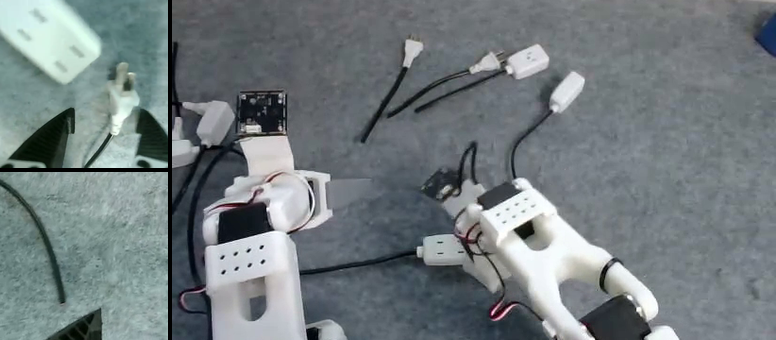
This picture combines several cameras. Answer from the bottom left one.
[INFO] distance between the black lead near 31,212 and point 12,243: 0.022 meters
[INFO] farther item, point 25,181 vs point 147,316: Point 25,181
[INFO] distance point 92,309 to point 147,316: 0.030 meters
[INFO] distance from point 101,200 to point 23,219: 0.048 meters
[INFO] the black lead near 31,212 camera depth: 0.209 meters
